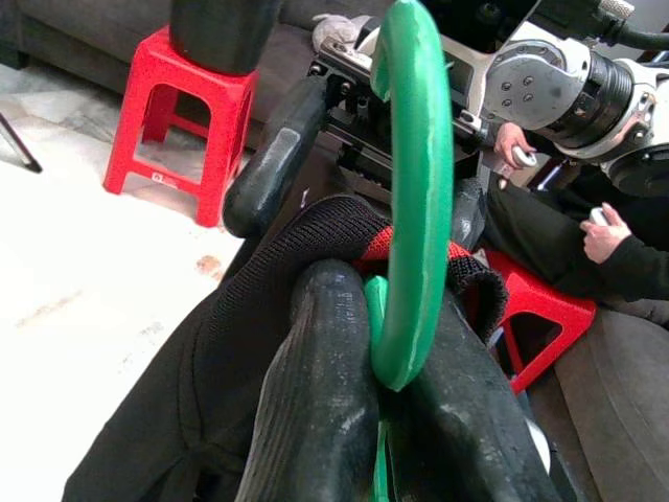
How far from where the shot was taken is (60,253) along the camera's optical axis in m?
1.004

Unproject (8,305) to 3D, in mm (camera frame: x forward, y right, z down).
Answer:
(877, -693, 118)

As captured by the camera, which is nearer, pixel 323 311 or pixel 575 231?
pixel 323 311

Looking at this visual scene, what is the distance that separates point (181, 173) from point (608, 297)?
1.258 meters

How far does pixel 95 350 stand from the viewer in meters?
0.896

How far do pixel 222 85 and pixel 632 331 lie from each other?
110.0 cm

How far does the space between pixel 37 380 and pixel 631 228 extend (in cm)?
129.1

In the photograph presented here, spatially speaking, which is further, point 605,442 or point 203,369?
point 605,442

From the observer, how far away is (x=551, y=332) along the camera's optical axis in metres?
1.031

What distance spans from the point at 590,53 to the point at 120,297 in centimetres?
104.0

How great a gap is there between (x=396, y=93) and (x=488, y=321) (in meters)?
0.062

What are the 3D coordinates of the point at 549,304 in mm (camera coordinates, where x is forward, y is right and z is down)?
(954, 476, 125)

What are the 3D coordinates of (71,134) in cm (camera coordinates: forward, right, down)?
(129.3, -82.7, -35.6)

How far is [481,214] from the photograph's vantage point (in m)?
0.162

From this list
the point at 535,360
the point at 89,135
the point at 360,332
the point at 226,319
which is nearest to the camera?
the point at 360,332

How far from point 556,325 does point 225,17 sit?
104.6cm

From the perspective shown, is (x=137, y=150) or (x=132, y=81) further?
(x=137, y=150)

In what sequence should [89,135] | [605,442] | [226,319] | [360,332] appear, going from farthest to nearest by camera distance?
[89,135]
[605,442]
[226,319]
[360,332]

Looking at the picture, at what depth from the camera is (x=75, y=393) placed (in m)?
0.826

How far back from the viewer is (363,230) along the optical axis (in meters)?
0.087

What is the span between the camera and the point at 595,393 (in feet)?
2.997

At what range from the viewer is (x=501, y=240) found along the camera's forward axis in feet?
3.072

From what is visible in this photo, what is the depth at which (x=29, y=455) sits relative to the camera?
0.732m
